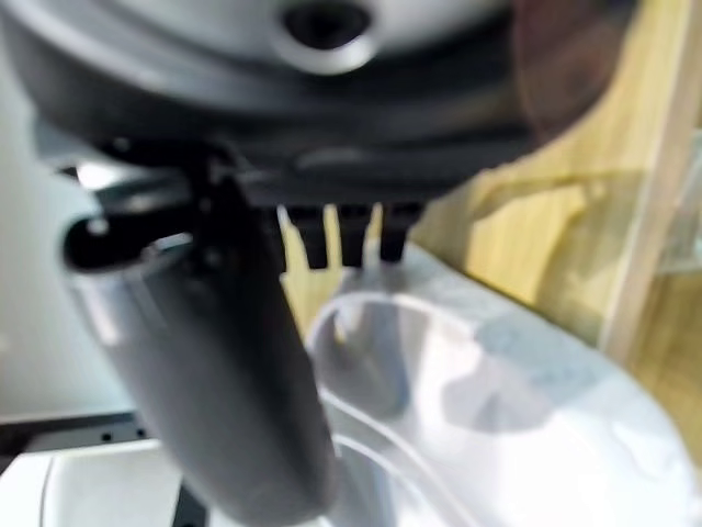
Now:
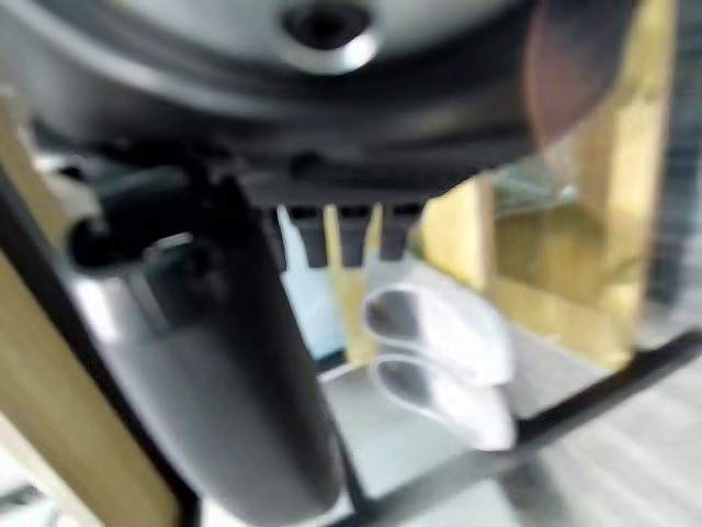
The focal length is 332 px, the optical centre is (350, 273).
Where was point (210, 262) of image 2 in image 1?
on the gripper
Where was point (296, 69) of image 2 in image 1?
on the gripper
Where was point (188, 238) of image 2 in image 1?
on the gripper
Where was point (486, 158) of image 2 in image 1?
on the gripper
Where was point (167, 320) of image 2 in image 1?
on the gripper
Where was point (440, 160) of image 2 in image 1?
on the gripper
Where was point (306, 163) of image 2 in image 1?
on the gripper
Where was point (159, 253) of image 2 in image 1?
on the gripper
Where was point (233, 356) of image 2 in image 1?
on the gripper
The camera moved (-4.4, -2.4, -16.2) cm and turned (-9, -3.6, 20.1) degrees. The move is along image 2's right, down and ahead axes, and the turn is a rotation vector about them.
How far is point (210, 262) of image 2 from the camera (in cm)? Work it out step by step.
Same point in image 1: it moves with the camera, so can't triangulate
Estimated depth: about 6.1 cm
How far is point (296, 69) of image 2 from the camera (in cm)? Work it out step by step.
Same point in image 1: it moves with the camera, so can't triangulate
Estimated depth: about 4.8 cm
